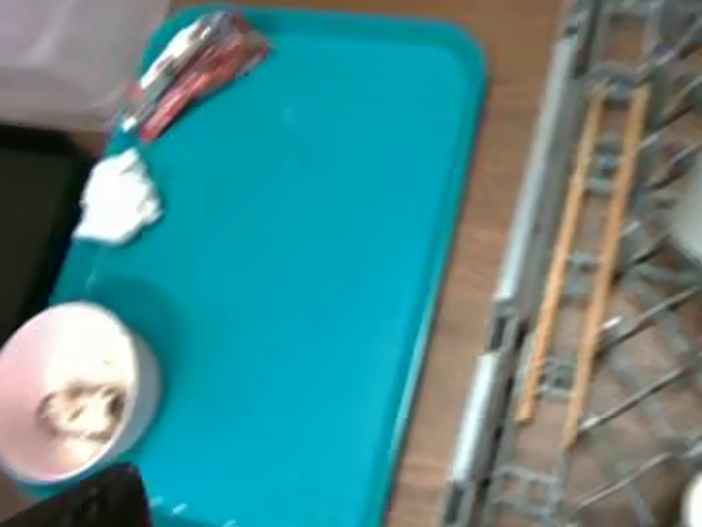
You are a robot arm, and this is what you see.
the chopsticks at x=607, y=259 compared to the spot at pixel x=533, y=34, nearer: The chopsticks at x=607, y=259
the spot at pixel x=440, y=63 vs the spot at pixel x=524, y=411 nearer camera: The spot at pixel x=524, y=411
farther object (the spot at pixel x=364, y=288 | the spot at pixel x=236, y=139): The spot at pixel x=236, y=139
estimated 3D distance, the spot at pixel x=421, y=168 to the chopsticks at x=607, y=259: 6.2 in
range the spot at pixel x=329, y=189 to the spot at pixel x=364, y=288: 3.4 in
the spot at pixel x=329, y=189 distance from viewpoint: 19.5 in
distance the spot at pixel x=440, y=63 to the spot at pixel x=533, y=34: 3.0 in
